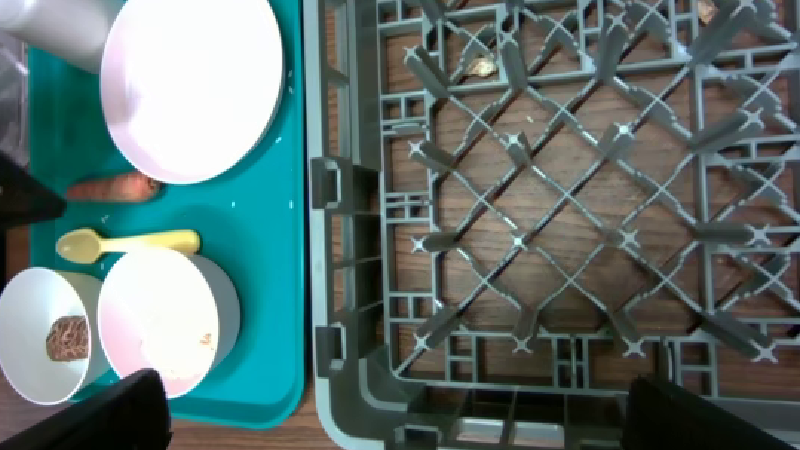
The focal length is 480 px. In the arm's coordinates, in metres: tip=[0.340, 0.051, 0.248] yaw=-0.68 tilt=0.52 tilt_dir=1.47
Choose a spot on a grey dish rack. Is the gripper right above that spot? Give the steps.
Grey dish rack: at (520, 178)
Where the gripper would land: (505, 271)
Offset right in the picture ≈ 0.010 m
Offset up in the picture ≈ 0.064 m
Picture right, in the arm's axes = (cos(yaw), sin(yaw)) = (cos(-0.68), sin(-0.68)) = (0.778, -0.629)
Picture up, in the arm's axes = (-sin(yaw), cos(yaw)) = (0.629, 0.778)
Move = offset right * picture right + offset up * picture up = 0.010 * (0.778, -0.629) + 0.064 * (0.629, 0.778) = (0.048, 0.044) m
Target = tip + move = (0.340, 0.051) + (0.048, 0.044) = (0.388, 0.095) m
Distance to move = sqrt(0.048^2 + 0.044^2) = 0.065 m
Lined up (within 0.02 m)? 0.065 >= 0.02, so no
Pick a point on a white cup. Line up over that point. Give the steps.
White cup: at (51, 9)
Where the gripper would land: (505, 271)
Offset right in the picture ≈ -0.348 m
Offset up in the picture ≈ 0.202 m
Picture right, in the arm's axes = (cos(yaw), sin(yaw)) = (cos(-0.68), sin(-0.68)) = (0.778, -0.629)
Picture up, in the arm's axes = (-sin(yaw), cos(yaw)) = (0.629, 0.778)
Move = offset right * picture right + offset up * picture up = -0.348 * (0.778, -0.629) + 0.202 * (0.629, 0.778) = (-0.144, 0.376) m
Target = tip + move = (0.340, 0.051) + (-0.144, 0.376) = (0.196, 0.427) m
Distance to move = sqrt((-0.144)^2 + 0.376^2) = 0.403 m
Already lined up (within 0.02 m)? 0.403 >= 0.02, so no
